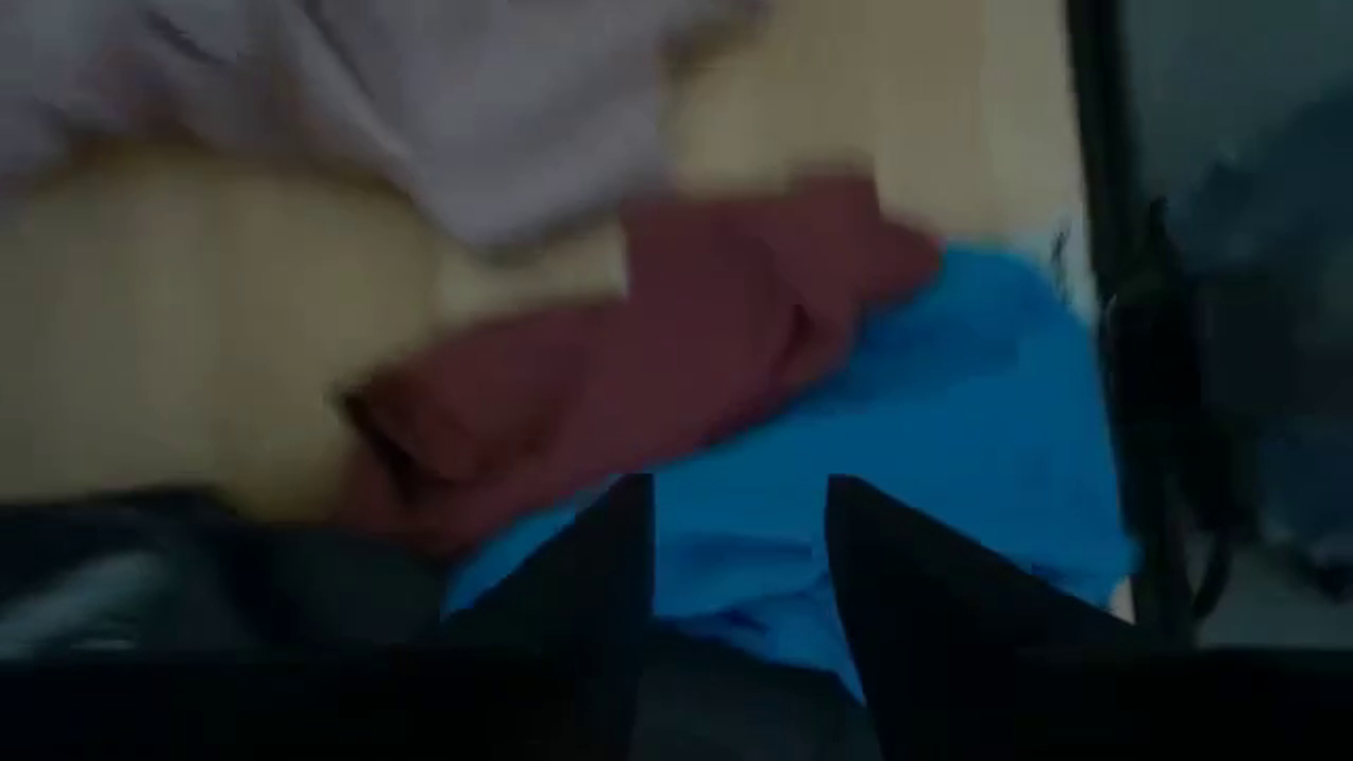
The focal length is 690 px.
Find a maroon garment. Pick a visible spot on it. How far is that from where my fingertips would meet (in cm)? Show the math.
Where the fingertips would meet: pixel (745, 507), depth ≈ 11.0 cm
Maroon garment: pixel (557, 400), depth ≈ 21.6 cm
Forward = object depth - fingertip depth = 21.6 - 11.0 = 10.6 cm
Right of the fingertips ≈ -4.9 cm
Down from the fingertips ≈ -1.5 cm
Straight-line distance = sqrt(forward^2 + right^2 + down^2) = sqrt(10.6^2 + (-4.9)^2 + (-1.5)^2) = 11.8 cm
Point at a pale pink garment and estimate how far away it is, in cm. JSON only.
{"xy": [487, 98], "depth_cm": 23.1}
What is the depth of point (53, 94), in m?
0.24
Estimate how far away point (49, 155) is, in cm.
28.0
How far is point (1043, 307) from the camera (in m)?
0.18
